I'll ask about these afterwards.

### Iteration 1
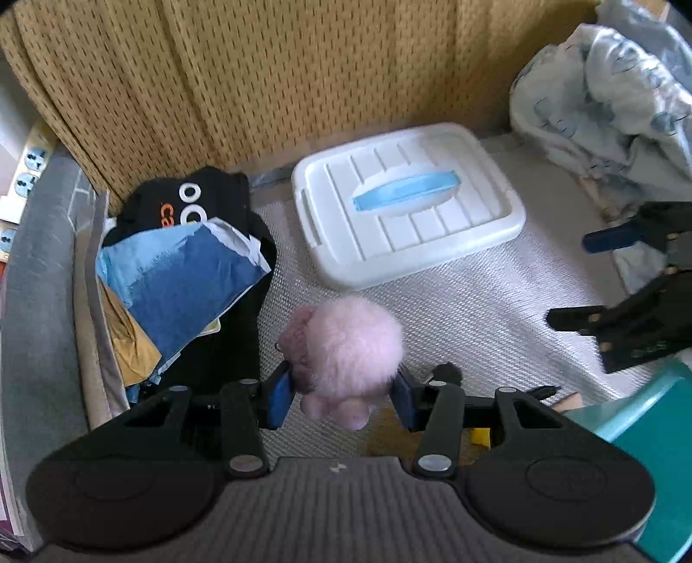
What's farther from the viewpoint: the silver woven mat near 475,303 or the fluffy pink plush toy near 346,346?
The farther one is the silver woven mat.

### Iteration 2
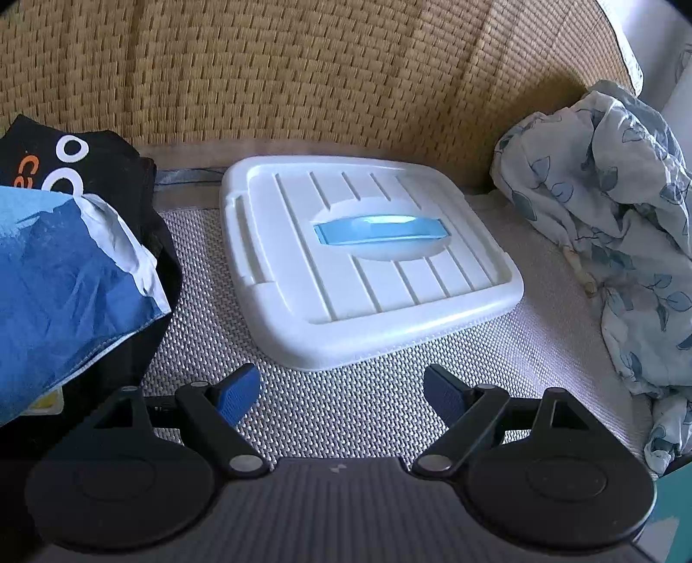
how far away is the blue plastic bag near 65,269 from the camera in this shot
Around 11.8 cm.
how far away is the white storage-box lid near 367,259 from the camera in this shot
24.1 cm from the camera.
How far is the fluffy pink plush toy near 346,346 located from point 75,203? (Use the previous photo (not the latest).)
~37.5 cm

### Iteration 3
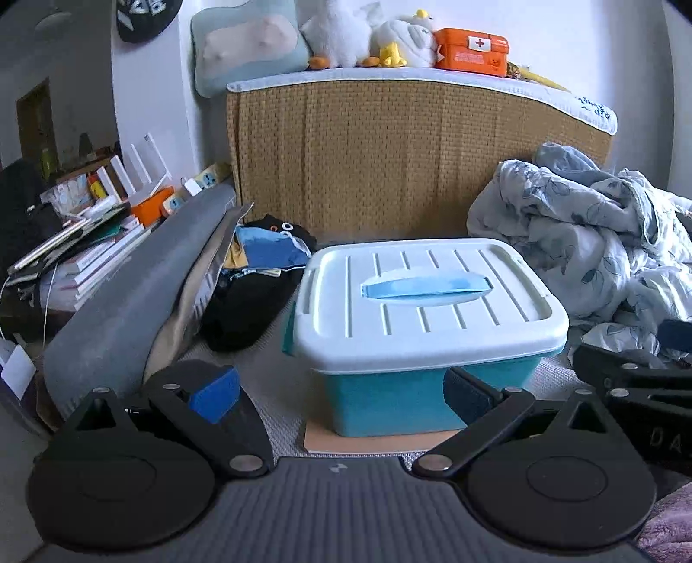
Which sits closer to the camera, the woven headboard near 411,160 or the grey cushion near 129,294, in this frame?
Closer: the grey cushion
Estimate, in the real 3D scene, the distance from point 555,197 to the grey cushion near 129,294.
It's about 71.1 cm.
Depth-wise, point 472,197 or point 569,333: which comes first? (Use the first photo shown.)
Point 569,333 is closer to the camera.
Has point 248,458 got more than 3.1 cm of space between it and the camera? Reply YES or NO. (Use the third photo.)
YES
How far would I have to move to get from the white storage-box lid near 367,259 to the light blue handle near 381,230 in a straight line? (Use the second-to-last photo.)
That's roughly 3.9 cm.
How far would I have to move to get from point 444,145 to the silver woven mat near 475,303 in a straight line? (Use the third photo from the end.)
It's about 22.0 cm.
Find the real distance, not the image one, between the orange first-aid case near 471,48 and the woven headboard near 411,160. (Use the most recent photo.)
Close to 37.4 cm.
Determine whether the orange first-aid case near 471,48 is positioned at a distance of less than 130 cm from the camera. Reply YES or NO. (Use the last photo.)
YES
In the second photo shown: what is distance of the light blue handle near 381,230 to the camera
Roughly 26.6 cm.
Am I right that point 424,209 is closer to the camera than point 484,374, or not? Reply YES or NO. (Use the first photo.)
NO
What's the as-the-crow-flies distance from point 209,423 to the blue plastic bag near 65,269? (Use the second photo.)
That's roughly 12.2 cm.
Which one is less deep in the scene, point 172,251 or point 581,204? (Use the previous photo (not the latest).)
Point 172,251 sits closer.
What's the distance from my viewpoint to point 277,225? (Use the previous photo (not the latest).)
The depth is 23.2 cm.
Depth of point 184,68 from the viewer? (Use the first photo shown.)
Maybe 26.5 cm.
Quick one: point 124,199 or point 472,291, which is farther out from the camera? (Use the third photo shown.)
Point 124,199 is farther.
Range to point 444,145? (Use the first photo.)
Around 39.1 cm.
